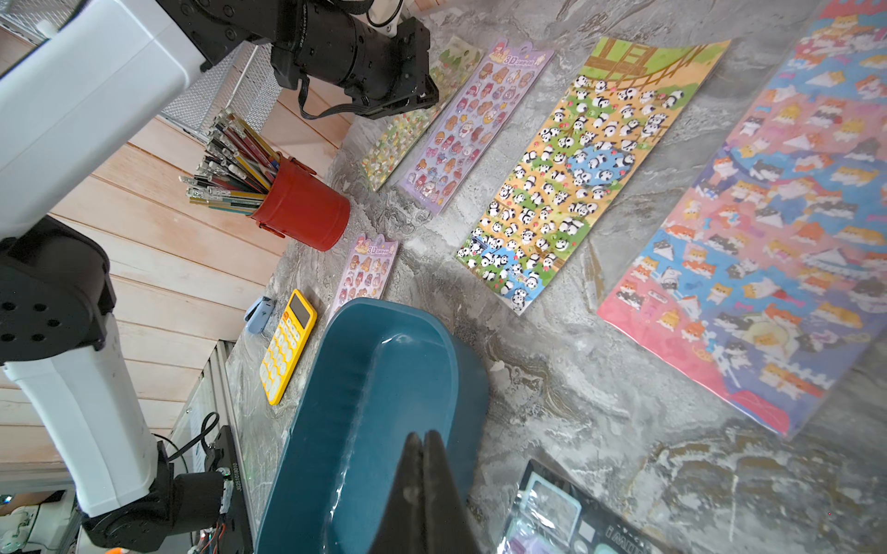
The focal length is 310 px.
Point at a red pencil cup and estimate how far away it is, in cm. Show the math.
Location: (303, 210)
Edge pixels: (270, 189), (345, 227)
Size in the image = √((345 - 270)² + (227 - 189)²) = 84 px
Physical size ≈ 11.3 cm
Depth = focal length × physical size / size in the image = 310 × 11.3 / 84 = 41.7 cm
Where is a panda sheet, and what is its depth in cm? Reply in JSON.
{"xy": [626, 97], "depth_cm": 24.8}
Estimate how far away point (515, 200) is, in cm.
28.6
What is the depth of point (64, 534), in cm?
93.3
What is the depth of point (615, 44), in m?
0.268
